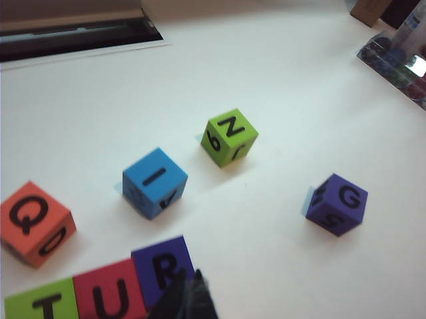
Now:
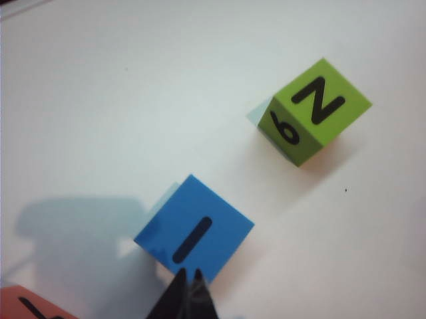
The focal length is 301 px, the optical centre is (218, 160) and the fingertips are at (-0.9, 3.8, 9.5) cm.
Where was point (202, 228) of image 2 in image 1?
[160, 172]
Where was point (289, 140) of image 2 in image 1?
[215, 148]
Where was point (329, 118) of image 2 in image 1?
[236, 135]
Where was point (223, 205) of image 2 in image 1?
[173, 164]
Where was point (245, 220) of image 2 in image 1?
[183, 173]
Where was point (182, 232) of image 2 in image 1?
[149, 172]
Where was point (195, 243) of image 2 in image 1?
[155, 178]
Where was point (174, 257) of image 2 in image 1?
[143, 182]
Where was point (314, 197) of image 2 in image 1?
[227, 185]
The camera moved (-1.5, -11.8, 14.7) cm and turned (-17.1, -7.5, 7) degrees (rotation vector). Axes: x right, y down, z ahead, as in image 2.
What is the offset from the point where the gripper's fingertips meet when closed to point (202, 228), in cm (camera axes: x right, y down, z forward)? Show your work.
Match in image 1: (160, 172)
Lens distortion: small
Corrected for the turn = (160, 172) rotated by (17.1, 7.5, -7) degrees = (195, 86)
Disparity in y = 86 - 228 = -142 px
Pixels from centre = 86 - 160 = -74 px
Depth = (focal length * move down - pixels from centre * move ahead) / disparity = (301 * (-11.8) - (-74) * 14.7) / (-142) = (-3551.8 - (-1087.8)) / (-142) = -2464 / (-142) = 17.4 cm
Right of the camera = (x - centre x) * depth / focal length = (202 - 218) * 17.4 / 301 = -0.9 cm
Down from the camera = (y - centre y) * depth / focal length = (228 - 160) * 17.4 / 301 = 3.9 cm
From the fingertips = (right, down, depth) - fingertips = (-0.9, 3.9, 17.4) - (-0.9, 3.8, 9.5) = (0.0, 0.1, 7.9) cm
Is that point where the fingertips would close? no
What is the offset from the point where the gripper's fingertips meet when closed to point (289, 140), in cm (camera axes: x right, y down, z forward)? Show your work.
Match in image 1: (215, 148)
Lens distortion: small
Corrected for the turn = (215, 148) rotated by (17.1, 7.5, -7) degrees = (248, 52)
Disparity in y = 52 - 140 = -88 px
Pixels from centre = 52 - 160 = -108 px
Depth = (focal length * move down - pixels from centre * move ahead) / disparity = (301 * (-11.8) - (-108) * 14.7) / (-88) = (-3551.8 - (-1587.6)) / (-88) = -1964.2 / (-88) = 22.3 cm
Right of the camera = (x - centre x) * depth / focal length = (289 - 218) * 22.3 / 301 = 5.3 cm
Down from the camera = (y - centre y) * depth / focal length = (140 - 160) * 22.3 / 301 = -1.5 cm
From the fingertips = (right, down, depth) - fingertips = (5.3, -1.5, 22.3) - (-0.9, 3.8, 9.5) = (6.2, -5.3, 12.8) cm
Is that point where the fingertips would close? no
